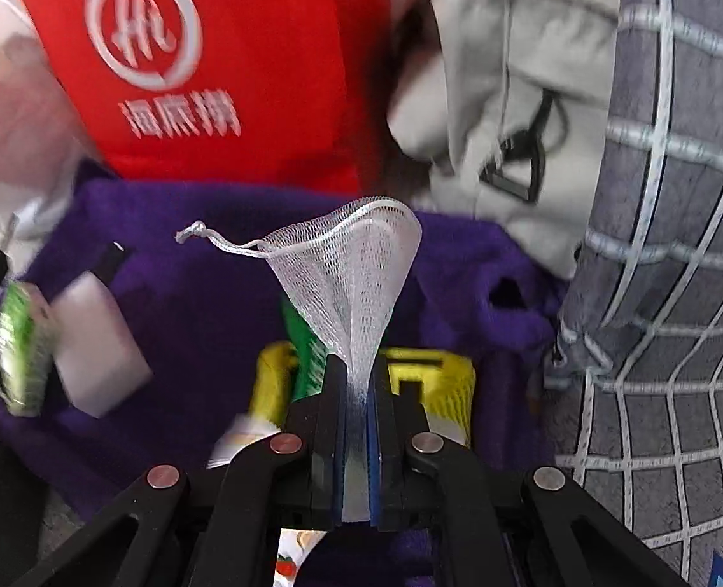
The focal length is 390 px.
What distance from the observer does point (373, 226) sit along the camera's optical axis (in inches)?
5.24

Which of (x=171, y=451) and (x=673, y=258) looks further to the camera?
(x=171, y=451)

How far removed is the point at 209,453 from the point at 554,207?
217mm

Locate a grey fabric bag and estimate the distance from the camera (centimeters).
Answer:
(513,88), 16.1 centimeters

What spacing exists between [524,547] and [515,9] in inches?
7.44

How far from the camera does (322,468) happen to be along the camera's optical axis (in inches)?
2.79

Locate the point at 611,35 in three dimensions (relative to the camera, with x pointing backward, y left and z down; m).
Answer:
(-0.113, -0.107, -0.106)

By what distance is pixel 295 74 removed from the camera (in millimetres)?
173

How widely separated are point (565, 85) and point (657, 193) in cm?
6.8

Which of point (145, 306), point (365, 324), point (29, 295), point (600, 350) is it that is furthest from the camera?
point (145, 306)

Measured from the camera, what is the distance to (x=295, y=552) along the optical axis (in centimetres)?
11.1

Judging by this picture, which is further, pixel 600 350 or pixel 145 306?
pixel 145 306

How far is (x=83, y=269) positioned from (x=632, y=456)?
375mm

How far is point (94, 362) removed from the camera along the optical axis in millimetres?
180

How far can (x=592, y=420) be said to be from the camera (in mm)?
148

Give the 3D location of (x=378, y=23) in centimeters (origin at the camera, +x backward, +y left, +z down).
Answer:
(-19.3, -1.1, -16.0)

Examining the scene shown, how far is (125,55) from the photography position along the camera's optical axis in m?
0.169

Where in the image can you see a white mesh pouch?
[354, 266]

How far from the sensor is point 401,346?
19.6 cm
